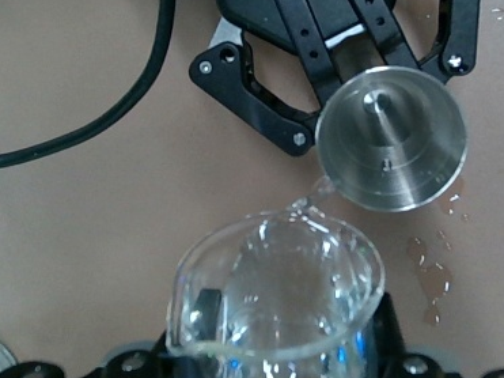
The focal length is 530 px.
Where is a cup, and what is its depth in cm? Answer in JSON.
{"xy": [277, 293], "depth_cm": 15.7}
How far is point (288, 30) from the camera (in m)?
0.182
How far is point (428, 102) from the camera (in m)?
0.157
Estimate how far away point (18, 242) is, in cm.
34.0
